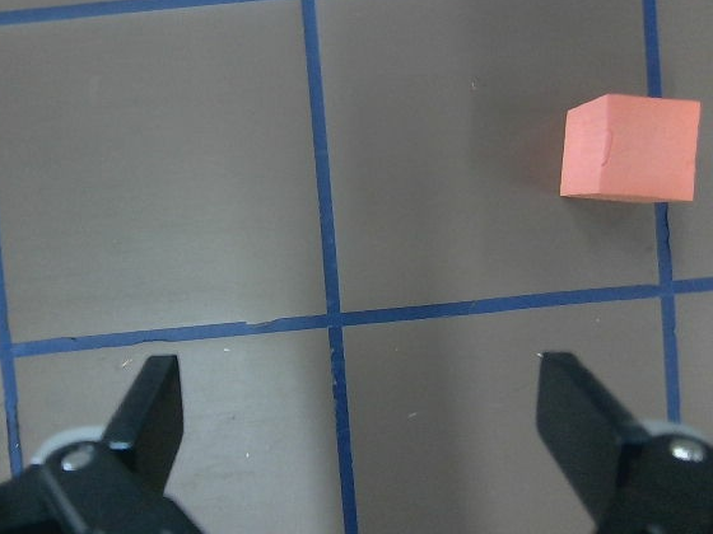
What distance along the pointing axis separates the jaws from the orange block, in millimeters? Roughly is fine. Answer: 224 mm
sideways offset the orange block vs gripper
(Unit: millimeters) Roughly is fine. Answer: right by 177 mm
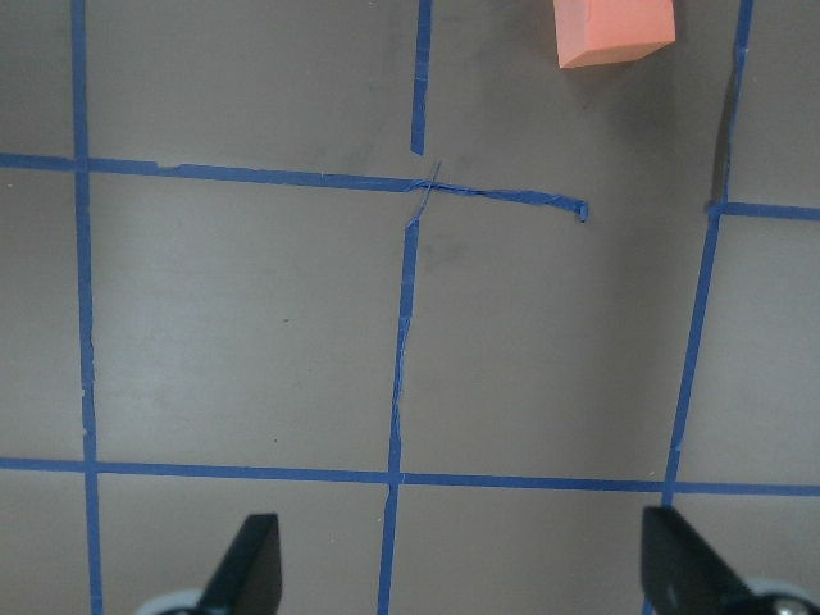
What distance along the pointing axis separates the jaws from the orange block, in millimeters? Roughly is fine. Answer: 245 mm
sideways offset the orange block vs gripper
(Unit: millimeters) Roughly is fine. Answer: right by 105 mm
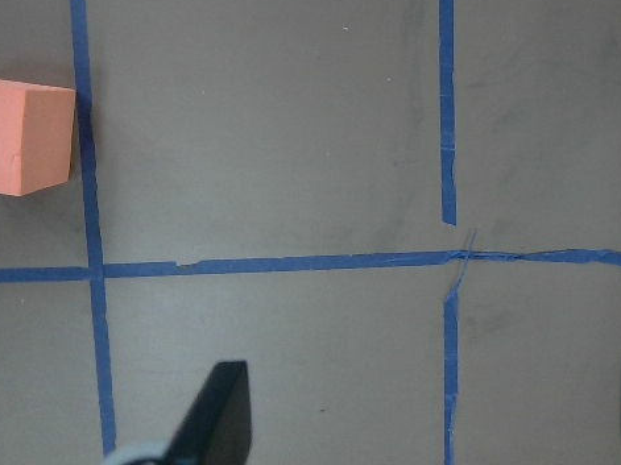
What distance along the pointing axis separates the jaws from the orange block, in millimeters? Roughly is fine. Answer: 193 mm
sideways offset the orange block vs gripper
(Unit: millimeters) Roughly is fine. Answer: left by 225 mm
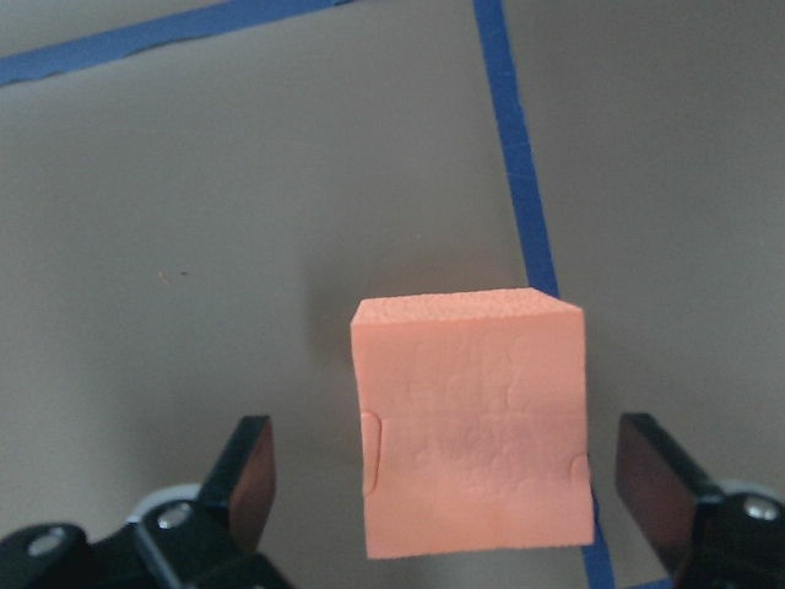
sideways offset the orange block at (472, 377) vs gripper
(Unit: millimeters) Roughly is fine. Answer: right by 6 mm
